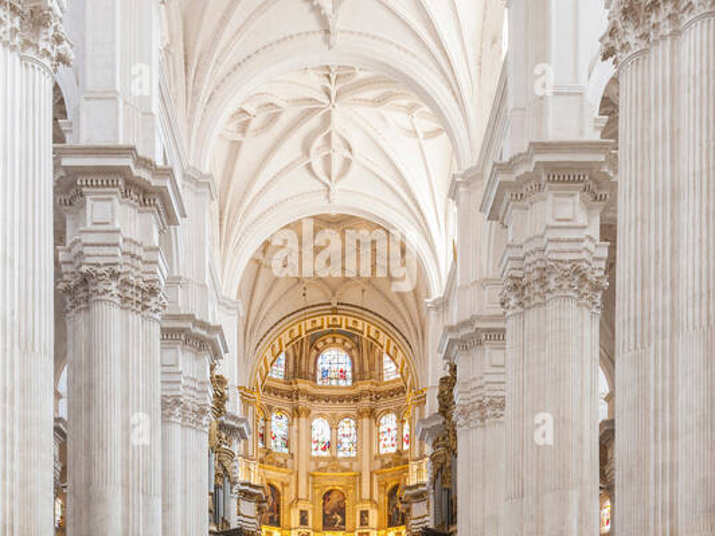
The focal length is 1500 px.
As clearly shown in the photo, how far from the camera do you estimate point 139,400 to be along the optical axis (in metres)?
23.6

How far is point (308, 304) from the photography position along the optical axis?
63.2m

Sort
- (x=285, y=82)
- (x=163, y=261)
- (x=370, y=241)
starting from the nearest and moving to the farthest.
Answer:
1. (x=163, y=261)
2. (x=285, y=82)
3. (x=370, y=241)

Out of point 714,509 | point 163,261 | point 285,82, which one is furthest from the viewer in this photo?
point 285,82

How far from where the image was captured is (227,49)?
114ft

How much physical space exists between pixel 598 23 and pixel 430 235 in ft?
72.9

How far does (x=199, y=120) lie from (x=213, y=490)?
39.5 feet

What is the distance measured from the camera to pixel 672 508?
1348 cm

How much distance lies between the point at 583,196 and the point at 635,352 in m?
8.45

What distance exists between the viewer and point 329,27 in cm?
3596

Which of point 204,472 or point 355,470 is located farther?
point 355,470

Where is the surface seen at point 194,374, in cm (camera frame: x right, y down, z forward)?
(-355, 231, 3244)

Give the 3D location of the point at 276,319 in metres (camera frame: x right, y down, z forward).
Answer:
(-3.42, 2.16, 62.75)

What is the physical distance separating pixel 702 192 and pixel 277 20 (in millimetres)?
22905

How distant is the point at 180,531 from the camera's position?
30.4 m

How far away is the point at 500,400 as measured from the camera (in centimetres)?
3076

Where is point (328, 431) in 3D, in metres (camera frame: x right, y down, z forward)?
(-1.28, 7.25, 65.85)

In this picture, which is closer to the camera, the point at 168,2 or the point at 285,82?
the point at 168,2

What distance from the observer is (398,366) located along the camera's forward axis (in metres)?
64.8

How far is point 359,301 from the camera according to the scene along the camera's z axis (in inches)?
2508

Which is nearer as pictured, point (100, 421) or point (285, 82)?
point (100, 421)

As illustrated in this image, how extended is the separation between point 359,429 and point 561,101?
44.0m

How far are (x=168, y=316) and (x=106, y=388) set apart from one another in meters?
8.39
